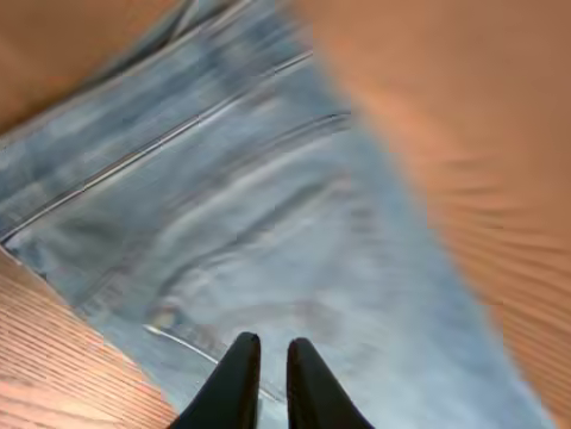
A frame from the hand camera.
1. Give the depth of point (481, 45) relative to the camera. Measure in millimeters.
It's roughly 277 mm from the lens.
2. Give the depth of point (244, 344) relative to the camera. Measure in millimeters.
It's roughly 84 mm from the lens.
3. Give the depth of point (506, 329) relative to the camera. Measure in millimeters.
It's roughly 328 mm from the lens.
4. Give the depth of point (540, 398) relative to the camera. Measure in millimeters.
It's roughly 355 mm from the lens.
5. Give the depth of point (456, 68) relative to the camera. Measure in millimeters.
It's roughly 274 mm from the lens.
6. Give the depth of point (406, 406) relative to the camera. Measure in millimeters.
It's roughly 312 mm from the lens.
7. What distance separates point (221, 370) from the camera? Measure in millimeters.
I'd estimate 71 mm.
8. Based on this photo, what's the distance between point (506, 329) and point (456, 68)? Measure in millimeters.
Around 217 mm.
